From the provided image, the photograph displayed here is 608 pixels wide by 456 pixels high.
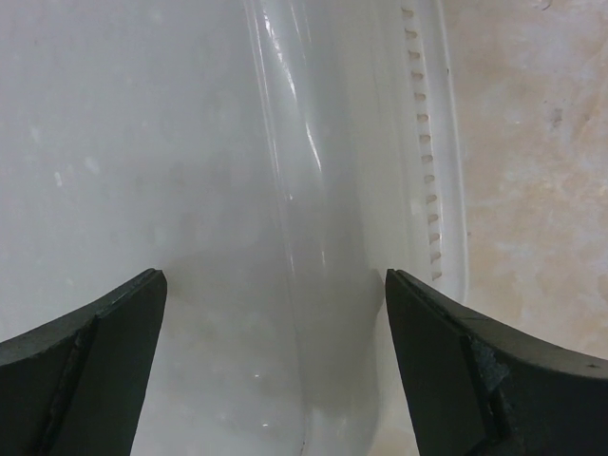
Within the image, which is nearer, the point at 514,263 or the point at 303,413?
the point at 303,413

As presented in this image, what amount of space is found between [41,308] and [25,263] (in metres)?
0.022

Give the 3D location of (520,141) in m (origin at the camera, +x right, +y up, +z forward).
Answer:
(0.117, 0.047, 0.231)

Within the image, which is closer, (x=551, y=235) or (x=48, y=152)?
(x=48, y=152)

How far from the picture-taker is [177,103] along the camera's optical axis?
0.136 m

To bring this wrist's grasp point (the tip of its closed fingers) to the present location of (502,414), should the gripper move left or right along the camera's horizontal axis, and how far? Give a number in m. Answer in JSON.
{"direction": "right", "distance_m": 0.047}

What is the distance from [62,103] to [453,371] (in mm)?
166

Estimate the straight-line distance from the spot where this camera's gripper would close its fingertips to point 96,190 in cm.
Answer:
8.0

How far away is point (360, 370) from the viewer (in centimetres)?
14.0

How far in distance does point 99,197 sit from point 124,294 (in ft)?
0.208

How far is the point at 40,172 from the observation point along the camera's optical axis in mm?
168

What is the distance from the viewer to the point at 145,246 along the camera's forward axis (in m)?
0.151

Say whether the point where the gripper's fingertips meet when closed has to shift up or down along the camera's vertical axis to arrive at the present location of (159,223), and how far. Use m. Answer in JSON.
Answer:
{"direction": "up", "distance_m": 0.021}

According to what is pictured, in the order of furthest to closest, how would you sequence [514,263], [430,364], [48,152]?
[514,263] > [48,152] > [430,364]

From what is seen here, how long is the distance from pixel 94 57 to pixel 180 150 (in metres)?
0.052

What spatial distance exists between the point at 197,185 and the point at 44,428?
0.284ft

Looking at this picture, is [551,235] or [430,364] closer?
[430,364]

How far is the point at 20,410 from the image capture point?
0.061 m

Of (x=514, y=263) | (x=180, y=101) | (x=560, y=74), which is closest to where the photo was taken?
(x=180, y=101)

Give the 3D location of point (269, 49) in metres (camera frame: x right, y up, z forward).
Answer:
(-0.010, 0.052, 0.118)

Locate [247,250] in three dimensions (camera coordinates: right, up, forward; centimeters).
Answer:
(-1.9, -0.7, 13.5)

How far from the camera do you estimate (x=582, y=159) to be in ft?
0.731

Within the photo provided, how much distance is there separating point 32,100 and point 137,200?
6.8cm

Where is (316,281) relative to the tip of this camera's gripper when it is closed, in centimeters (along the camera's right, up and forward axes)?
(1.5, 0.2, -1.9)

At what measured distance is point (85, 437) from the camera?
0.082m

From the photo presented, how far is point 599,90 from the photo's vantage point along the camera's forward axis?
0.215m

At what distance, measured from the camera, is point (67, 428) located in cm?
7.5
